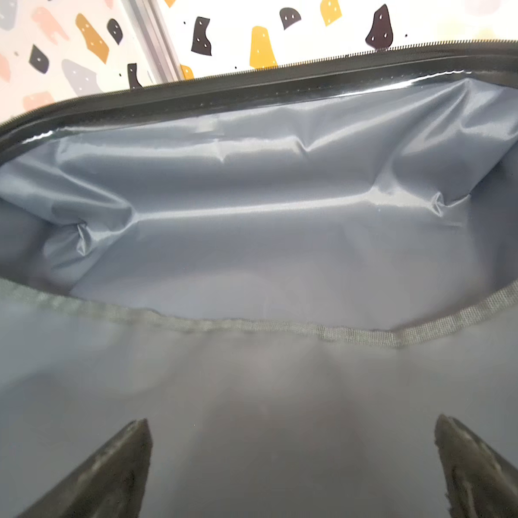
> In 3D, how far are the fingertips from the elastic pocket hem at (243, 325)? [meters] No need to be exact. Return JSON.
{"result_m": 0.13}
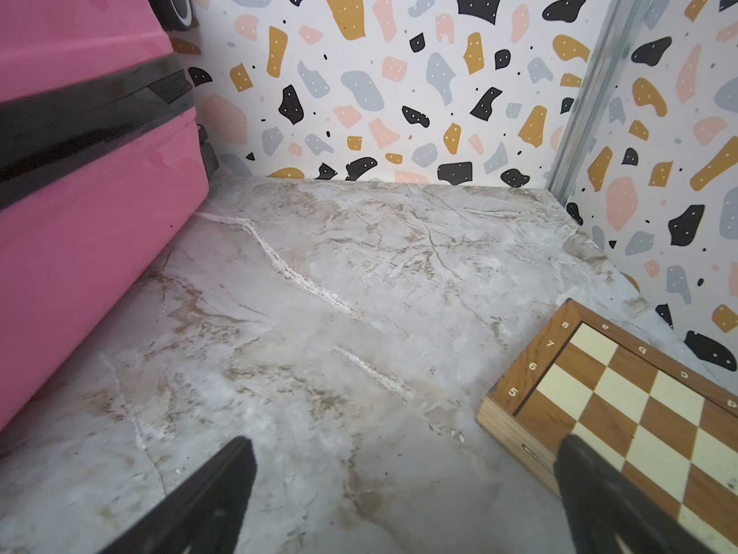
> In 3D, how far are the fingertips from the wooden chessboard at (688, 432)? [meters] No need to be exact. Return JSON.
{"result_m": 0.18}
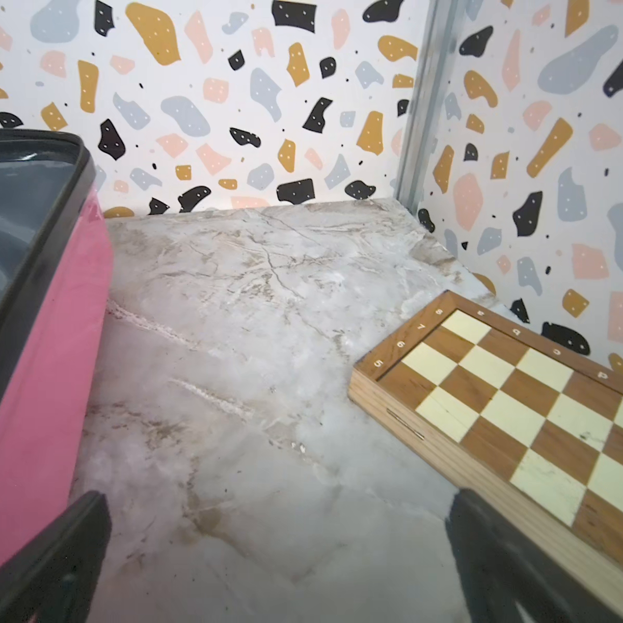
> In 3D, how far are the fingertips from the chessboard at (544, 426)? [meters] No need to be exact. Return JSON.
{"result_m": 0.17}
